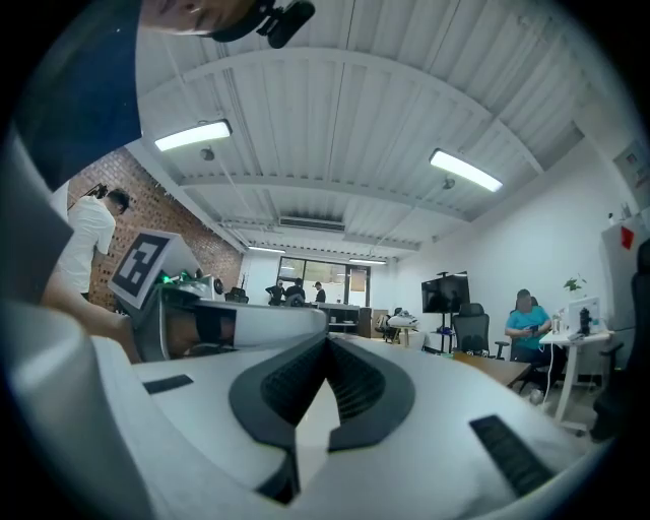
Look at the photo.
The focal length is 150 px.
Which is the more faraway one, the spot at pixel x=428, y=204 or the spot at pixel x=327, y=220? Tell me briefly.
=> The spot at pixel x=327, y=220, by depth.
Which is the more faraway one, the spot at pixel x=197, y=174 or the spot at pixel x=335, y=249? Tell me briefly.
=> The spot at pixel x=335, y=249, by depth.
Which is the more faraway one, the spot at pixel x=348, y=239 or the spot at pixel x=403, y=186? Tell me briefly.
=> The spot at pixel x=348, y=239, by depth.
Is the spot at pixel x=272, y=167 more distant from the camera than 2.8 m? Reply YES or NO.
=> NO.
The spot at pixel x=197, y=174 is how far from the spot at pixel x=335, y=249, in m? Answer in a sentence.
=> The distance is about 3.81 m.
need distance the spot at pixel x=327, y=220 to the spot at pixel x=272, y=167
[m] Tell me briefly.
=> Approximately 1.63 m.
